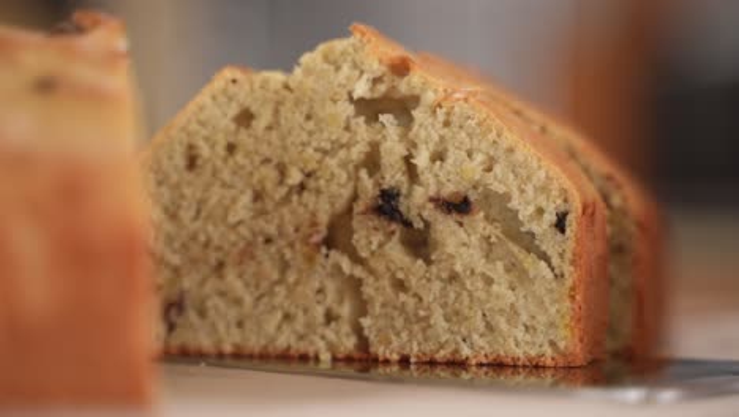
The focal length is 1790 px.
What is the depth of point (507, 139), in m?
0.380
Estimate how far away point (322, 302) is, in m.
0.399
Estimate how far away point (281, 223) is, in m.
0.398
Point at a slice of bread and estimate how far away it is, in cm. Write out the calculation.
Position in the image: (371, 218)
Edges: (147, 180), (605, 259)
Span in the image = √((605 - 147)² + (259 - 180)²) = 465 px
Physical span ≈ 10.2 cm
Depth = focal length · physical span / span in the image = 1790 · 10.2 / 465 = 39.3 cm
